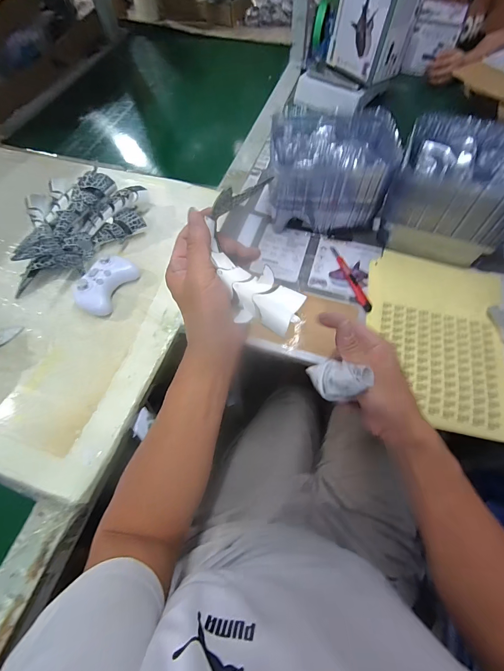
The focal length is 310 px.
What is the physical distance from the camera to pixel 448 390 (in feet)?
1.518

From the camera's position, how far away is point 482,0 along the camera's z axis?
0.943 m

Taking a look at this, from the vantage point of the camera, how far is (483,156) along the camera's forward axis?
52.3 centimetres

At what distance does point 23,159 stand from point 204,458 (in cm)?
80.9

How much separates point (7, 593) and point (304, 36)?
1.335 meters

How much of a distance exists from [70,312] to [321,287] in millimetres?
433

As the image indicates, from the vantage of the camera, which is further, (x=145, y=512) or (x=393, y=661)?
(x=145, y=512)

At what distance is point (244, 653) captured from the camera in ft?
0.627

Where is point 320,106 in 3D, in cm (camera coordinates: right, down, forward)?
(17.2, -58.1, 79.5)

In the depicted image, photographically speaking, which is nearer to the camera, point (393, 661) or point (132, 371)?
point (393, 661)

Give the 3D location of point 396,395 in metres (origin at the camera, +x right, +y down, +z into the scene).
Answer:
(0.149, 0.061, 0.322)

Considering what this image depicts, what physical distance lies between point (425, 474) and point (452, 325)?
0.975ft

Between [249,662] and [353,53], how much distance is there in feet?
3.392

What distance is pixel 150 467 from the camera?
32.5cm

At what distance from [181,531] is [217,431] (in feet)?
0.350

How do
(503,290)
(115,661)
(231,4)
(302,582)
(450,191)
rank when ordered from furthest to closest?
(231,4) > (503,290) > (450,191) > (302,582) > (115,661)

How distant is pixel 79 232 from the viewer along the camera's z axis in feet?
1.865

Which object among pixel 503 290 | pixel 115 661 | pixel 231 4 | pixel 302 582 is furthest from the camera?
pixel 231 4

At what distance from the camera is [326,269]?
1.891 feet

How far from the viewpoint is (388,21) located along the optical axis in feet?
2.126

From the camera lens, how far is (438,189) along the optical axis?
1.558 feet

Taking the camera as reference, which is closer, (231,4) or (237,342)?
(237,342)

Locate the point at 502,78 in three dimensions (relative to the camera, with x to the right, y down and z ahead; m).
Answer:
(0.607, -0.623, 0.761)
